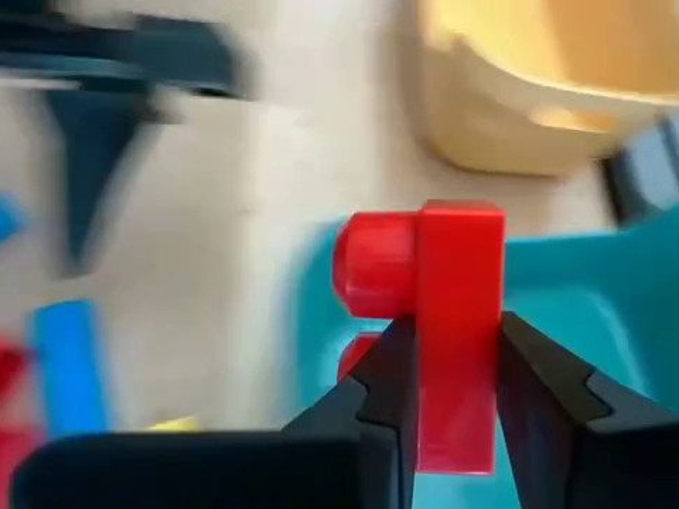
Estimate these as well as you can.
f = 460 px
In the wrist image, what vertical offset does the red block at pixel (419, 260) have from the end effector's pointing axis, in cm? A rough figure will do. 2 cm up
